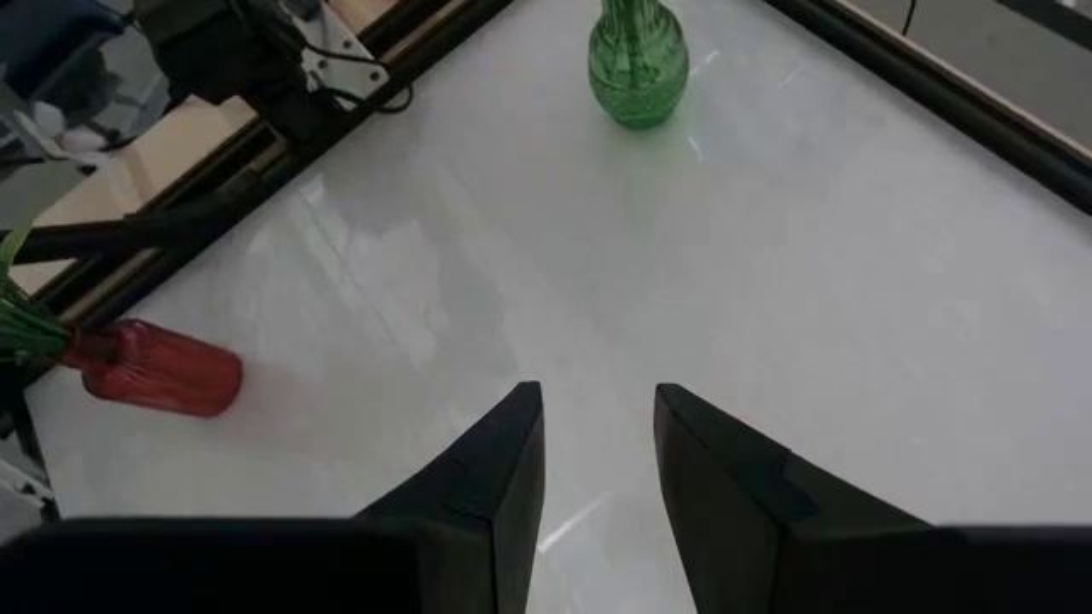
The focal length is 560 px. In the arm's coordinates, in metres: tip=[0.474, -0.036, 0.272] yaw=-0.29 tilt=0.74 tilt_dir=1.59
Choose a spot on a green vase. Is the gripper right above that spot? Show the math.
Green vase: at (638, 57)
Where the gripper would land: (682, 473)
Gap right in the picture ≈ -0.004 m
Gap up in the picture ≈ 0.270 m
Picture right, in the arm's axes = (cos(yaw), sin(yaw)) = (cos(-0.29), sin(-0.29)) = (0.958, -0.286)
Picture up, in the arm's axes = (-sin(yaw), cos(yaw)) = (0.286, 0.958)
Move = gap right · picture right + gap up · picture up = -0.004 · (0.958, -0.286) + 0.270 · (0.286, 0.958) = (0.073, 0.260) m
Target = tip + move = (0.474, -0.036) + (0.073, 0.260) = (0.547, 0.224) m
Distance to move = √(0.073² + 0.260²) = 0.270 m
Lined up (within 0.02 m)? 0.270 ≥ 0.02, so no
